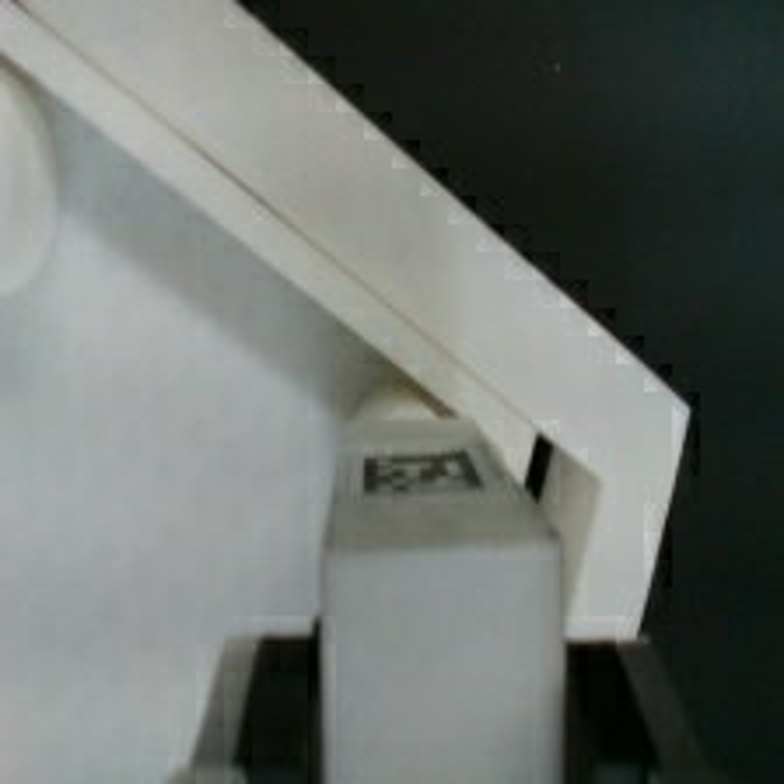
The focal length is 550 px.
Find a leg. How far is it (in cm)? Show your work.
Location: (439, 614)
Edge pixels: (323, 591), (561, 591)
Apparent span = 561 - 323 = 238 px
Actual span ≈ 3.0 cm
Distance from the camera = focal length * actual span / apparent span = 550 * 3.0 / 238 = 6.9 cm
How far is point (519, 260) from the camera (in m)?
0.14
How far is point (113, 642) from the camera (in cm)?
15.3
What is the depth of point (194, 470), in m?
0.15
